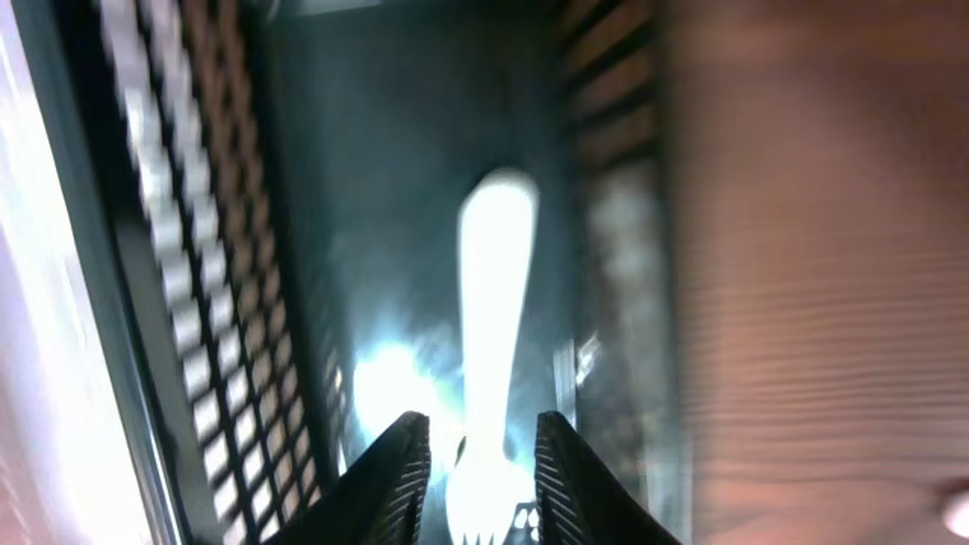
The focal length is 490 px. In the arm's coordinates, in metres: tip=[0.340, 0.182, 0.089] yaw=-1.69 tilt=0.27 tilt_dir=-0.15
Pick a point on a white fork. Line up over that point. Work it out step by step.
White fork: at (489, 485)
Going straight down, the gripper lands at: (478, 320)
Error right in the image ~ 0.006 m
Error up in the image ~ -0.072 m
Image right, in the arm's axes = (cos(yaw), sin(yaw)) = (cos(-1.69), sin(-1.69)) = (-0.119, -0.993)
Image up, in the arm's axes = (-sin(yaw), cos(yaw)) = (0.993, -0.119)
Move = error right * image right + error up * image up = 0.006 * (-0.119, -0.993) + (-0.072) * (0.993, -0.119) = (-0.072, 0.003) m
Goal = tip + move = (0.340, 0.182) + (-0.072, 0.003) = (0.268, 0.185) m
Distance to move = sqrt((-0.072)**2 + 0.003**2) = 0.072 m
Lined up before moving (within 0.02 m)? 0.072 >= 0.02, so no
